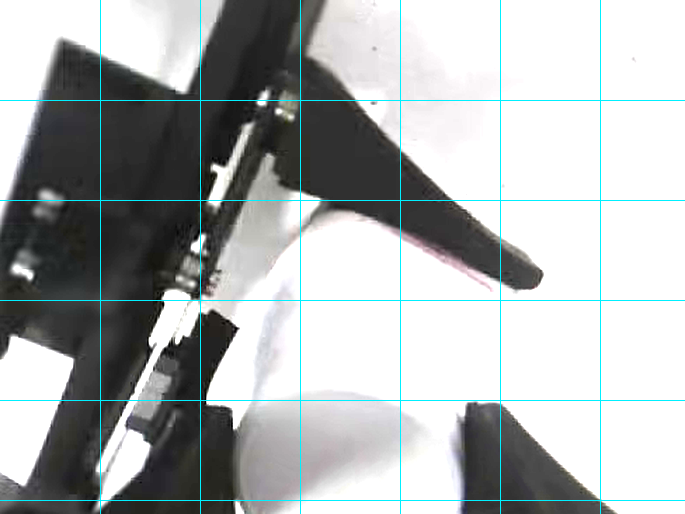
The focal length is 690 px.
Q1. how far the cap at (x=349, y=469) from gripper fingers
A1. 0.012m.

